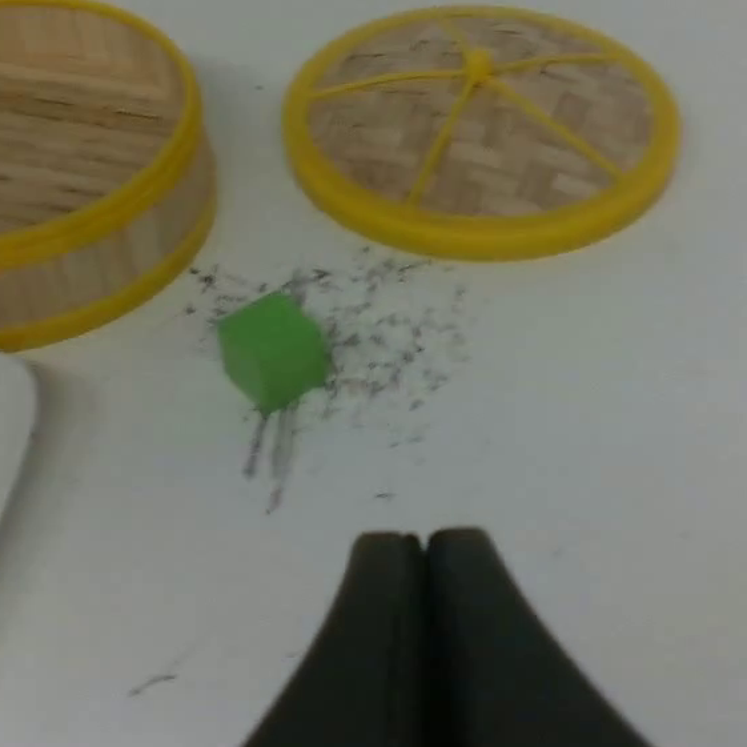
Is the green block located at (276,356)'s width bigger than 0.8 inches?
Yes
